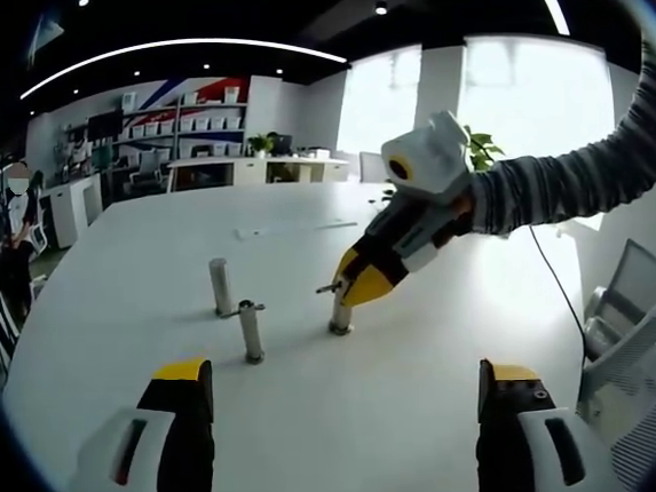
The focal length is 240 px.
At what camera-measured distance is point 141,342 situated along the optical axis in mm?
184

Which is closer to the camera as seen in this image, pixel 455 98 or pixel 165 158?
pixel 455 98

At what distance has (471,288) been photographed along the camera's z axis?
356 mm

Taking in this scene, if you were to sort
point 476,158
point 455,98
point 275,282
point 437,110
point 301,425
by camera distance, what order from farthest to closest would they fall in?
point 437,110 > point 455,98 > point 476,158 > point 275,282 > point 301,425

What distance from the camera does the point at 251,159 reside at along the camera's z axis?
2689 mm

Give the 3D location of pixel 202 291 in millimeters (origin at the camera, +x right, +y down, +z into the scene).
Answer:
(-167, 58, 286)

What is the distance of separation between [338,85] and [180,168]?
354.0 cm

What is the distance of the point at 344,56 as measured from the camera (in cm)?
361.1

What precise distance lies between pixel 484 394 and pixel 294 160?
3.389 m

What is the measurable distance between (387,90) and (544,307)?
3839 millimetres

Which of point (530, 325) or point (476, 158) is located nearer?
point (530, 325)

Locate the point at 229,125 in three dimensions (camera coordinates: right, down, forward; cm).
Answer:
(-209.5, -256.0, 437.7)

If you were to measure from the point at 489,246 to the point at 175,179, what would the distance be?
5.051 meters

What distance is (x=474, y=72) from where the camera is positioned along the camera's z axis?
6.051ft

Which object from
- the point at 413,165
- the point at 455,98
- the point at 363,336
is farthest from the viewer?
the point at 455,98

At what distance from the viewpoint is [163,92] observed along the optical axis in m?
3.513

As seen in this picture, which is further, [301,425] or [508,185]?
[508,185]

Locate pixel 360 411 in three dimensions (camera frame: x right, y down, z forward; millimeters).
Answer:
(24, 132, 160)

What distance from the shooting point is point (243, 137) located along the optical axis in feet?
15.283

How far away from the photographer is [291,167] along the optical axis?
4.091 metres

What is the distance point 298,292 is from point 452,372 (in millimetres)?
211

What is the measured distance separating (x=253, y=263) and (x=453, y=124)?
32.9cm

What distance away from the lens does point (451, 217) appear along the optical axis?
198 mm
